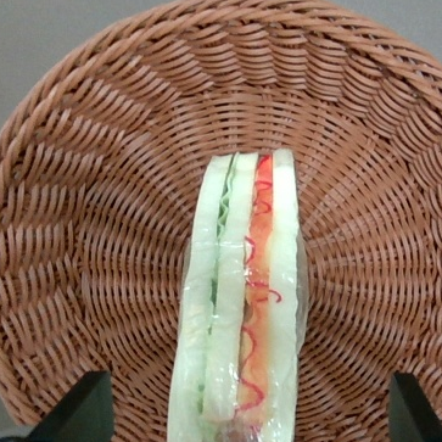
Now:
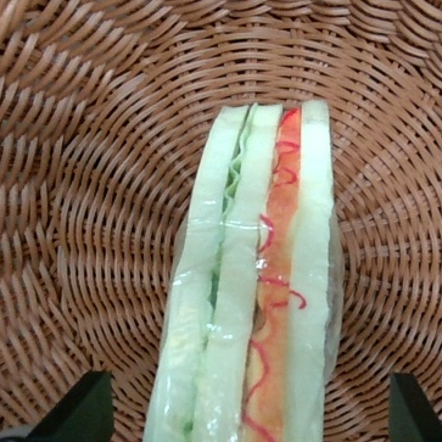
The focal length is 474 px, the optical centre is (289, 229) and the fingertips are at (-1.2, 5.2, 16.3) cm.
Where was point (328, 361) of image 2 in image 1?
[299, 338]
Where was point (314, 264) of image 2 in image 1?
[286, 270]
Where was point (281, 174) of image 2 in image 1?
[259, 206]
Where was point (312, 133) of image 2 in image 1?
[281, 174]
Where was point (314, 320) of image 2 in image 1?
[288, 310]
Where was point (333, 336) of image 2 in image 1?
[302, 321]
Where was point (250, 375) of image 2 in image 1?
[243, 351]
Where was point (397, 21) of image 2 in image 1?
[341, 86]
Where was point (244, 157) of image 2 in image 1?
[231, 194]
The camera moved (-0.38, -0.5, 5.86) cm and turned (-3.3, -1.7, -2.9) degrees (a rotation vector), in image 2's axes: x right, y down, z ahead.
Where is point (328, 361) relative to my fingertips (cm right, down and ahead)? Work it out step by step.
Match in image 1: (299, 338)
Lens distortion: small
Without the rotation = (299, 338) rotated by (3.3, 1.7, 2.9) degrees = (308, 310)
Shift in y = 310 − 361 = -51 px
Pixels from centre = 310 − 229 = 81 px
Depth = (focal length × move down − pixels from centre × move ahead) / shift = (474 × (-0.5) − 81 × 5.86) / (-51) = (-237 − 474.66) / (-51) = -711.66 / (-51) = 14.0 cm
Right of the camera = (x − centre x) × depth / focal length = (328 − 289) × 14.0 / 474 = 1.2 cm
Down from the camera = (y − centre y) × depth / focal length = (361 − 229) × 14.0 / 474 = 3.9 cm
From the fingertips = (right, down, depth) − fingertips = (1.2, 3.9, 14.0) − (-1.2, 5.2, 16.3) = (2.4, -1.3, -2.3) cm
Would closing now pinch that exact spot? maybe
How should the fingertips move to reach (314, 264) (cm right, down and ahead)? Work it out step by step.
Match in image 1: (286, 270)
Lens distortion: small
Without the rotation = (286, 270) rotated by (3.3, 1.7, 2.9) degrees = (299, 243)
Shift in y = 243 − 264 = -21 px
Pixels from centre = 243 − 229 = 14 px
Depth = (focal length × move down − pixels from centre × move ahead) / shift = (474 × (-0.5) − 14 × 5.86) / (-21) = (-237 − 82.04) / (-21) = -319.04 / (-21) = 15.2 cm
Right of the camera = (x − centre x) × depth / focal length = (314 − 289) × 15.2 / 474 = 0.8 cm
Down from the camera = (y − centre y) × depth / focal length = (264 − 229) × 15.2 / 474 = 1.1 cm
From the fingertips = (right, down, depth) − fingertips = (0.8, 1.1, 15.2) − (-1.2, 5.2, 16.3) = (2.0, -4.1, -1.1) cm
Would closing now pinch that exact spot? no
